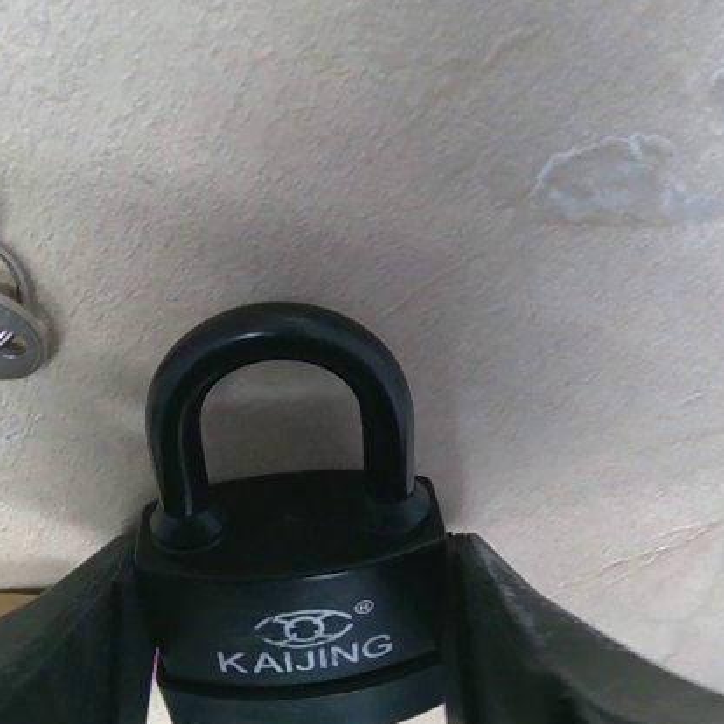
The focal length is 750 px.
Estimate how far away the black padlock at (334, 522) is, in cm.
12.8
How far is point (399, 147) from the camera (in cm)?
10.3
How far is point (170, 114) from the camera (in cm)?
9.6
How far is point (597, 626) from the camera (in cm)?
18.8
